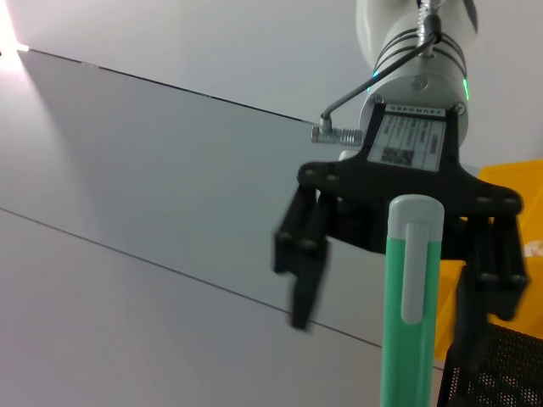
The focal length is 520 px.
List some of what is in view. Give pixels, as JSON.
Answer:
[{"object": "knife", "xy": [411, 297]}]

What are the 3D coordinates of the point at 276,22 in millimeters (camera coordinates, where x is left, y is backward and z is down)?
(-17, -881, -311)

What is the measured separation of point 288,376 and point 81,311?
0.292 meters

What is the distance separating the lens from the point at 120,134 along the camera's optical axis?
0.961 meters

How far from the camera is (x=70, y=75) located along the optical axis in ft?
3.566

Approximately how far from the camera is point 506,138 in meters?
0.860

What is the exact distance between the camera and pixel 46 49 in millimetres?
1139

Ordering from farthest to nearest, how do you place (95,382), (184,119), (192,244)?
(184,119) > (192,244) > (95,382)

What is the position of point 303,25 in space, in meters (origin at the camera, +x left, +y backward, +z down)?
(-0.062, -0.865, -0.300)

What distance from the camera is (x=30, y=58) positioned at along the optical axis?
112.8 cm

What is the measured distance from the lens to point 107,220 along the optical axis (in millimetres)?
818

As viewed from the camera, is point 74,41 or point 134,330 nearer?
point 134,330

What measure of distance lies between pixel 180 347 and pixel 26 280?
0.819 ft

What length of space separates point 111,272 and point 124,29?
519 mm

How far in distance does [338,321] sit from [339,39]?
18.10 inches

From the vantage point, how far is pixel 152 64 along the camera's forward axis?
104.8cm

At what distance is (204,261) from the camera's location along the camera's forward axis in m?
0.765

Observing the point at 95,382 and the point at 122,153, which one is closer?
the point at 95,382
